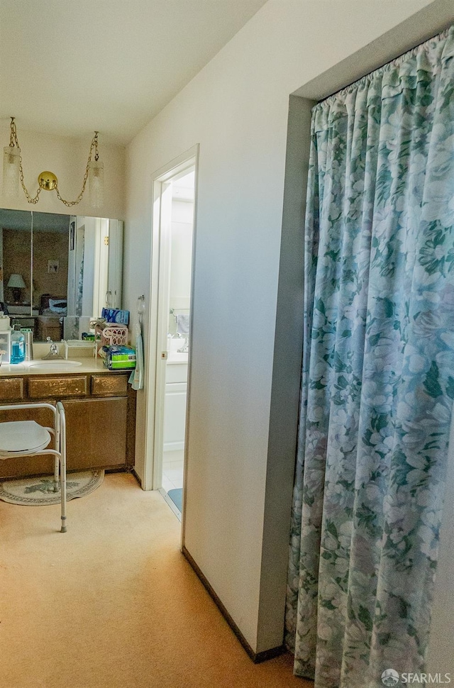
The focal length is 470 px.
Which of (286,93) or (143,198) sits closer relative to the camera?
(286,93)

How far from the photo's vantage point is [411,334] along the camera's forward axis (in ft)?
4.27

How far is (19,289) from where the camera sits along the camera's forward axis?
3539 millimetres

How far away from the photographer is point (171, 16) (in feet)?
6.06

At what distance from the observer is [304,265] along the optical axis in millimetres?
1729

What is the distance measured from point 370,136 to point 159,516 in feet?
8.08

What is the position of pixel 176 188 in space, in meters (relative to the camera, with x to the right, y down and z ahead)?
(-0.40, -1.22, 3.71)

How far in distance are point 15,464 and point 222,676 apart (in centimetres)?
209

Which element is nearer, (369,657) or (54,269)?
(369,657)

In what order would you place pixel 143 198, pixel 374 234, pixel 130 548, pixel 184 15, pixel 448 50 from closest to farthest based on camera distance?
pixel 448 50 < pixel 374 234 < pixel 184 15 < pixel 130 548 < pixel 143 198

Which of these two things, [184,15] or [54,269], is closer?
[184,15]

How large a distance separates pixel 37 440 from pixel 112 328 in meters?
1.16

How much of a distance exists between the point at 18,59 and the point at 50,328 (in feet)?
6.28

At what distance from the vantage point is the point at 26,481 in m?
3.32

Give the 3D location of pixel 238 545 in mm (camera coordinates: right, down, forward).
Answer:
(49, 845, 1989)

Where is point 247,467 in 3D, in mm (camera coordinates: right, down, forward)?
(85, 501, 1916)

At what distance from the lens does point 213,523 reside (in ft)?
7.27

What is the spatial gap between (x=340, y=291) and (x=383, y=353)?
0.92 feet

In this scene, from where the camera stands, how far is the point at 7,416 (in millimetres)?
3160

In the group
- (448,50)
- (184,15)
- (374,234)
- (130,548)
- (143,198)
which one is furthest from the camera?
(143,198)

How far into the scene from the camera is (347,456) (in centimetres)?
155

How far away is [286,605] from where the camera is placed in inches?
74.2

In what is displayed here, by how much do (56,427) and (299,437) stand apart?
5.79ft
